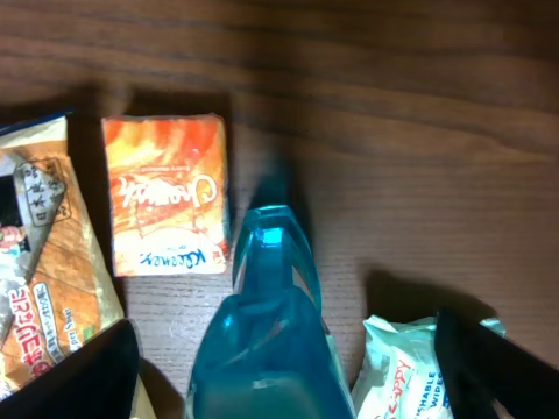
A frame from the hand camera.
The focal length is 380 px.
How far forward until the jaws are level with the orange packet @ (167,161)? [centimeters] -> about 8.3 centimeters
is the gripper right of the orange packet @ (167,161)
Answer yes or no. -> yes
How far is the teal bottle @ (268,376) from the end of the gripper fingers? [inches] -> about 0.8 inches
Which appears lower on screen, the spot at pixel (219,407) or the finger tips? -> the spot at pixel (219,407)
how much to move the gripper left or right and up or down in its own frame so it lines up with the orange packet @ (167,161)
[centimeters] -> 4.7 centimeters to the left; 2.2 centimeters up
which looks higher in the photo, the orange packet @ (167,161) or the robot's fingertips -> the orange packet @ (167,161)
